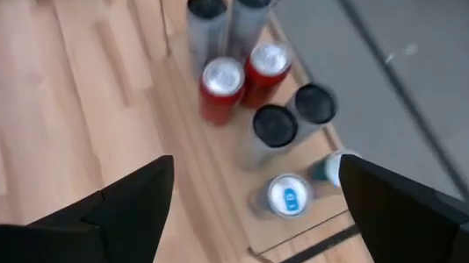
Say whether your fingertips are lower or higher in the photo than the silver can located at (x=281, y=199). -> higher
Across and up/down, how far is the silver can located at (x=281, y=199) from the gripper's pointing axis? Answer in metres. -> right: 0.045 and down: 0.149
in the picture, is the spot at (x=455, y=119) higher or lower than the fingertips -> higher
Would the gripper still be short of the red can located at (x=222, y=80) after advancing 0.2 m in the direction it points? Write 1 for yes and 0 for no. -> 1
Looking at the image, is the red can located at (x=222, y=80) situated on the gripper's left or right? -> left
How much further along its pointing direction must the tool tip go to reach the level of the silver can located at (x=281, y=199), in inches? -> 7.0
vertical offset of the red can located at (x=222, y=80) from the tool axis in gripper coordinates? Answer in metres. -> down: 0.033
